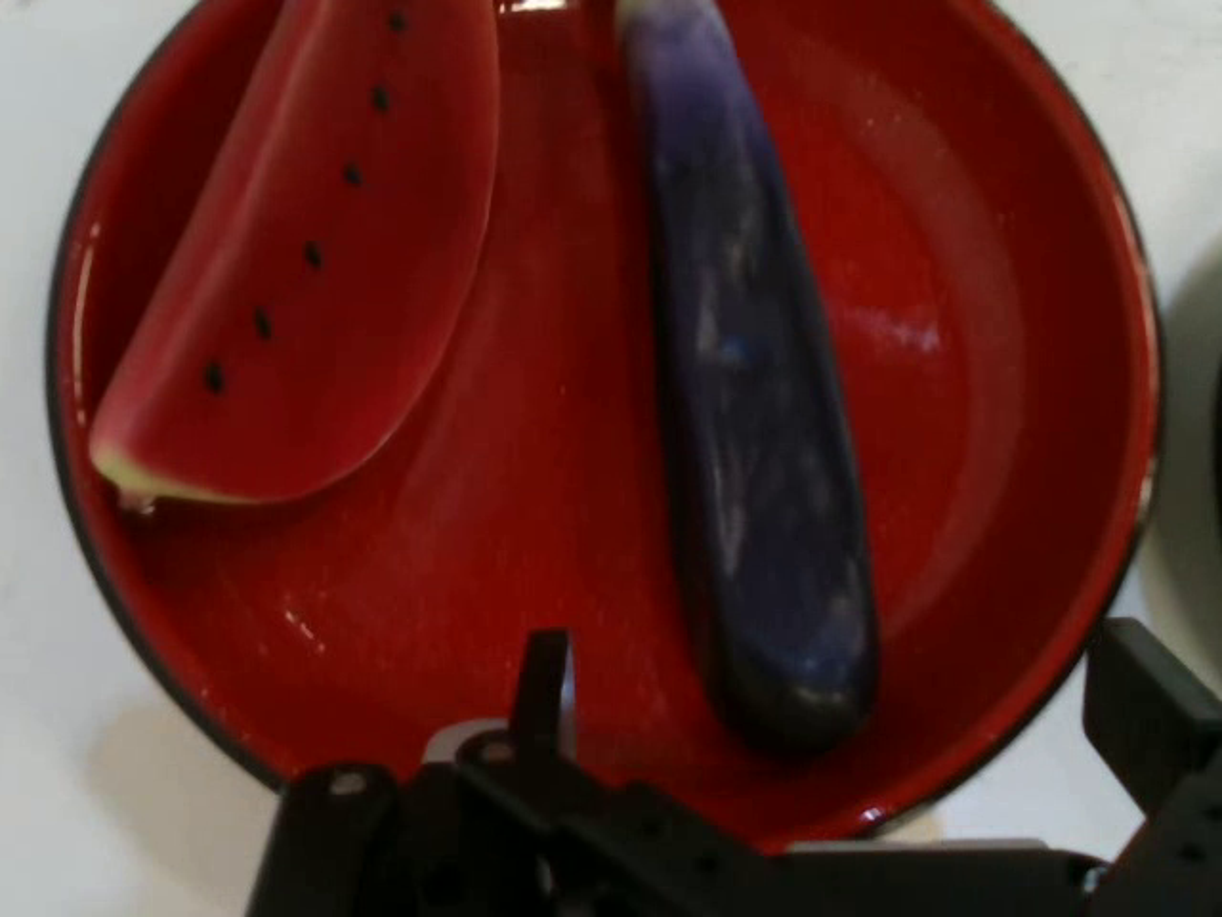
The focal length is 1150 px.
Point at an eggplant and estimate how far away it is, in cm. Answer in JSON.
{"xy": [760, 467], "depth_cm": 23.4}
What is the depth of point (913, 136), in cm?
28.9
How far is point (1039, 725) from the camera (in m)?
0.268
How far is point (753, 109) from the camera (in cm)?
25.5
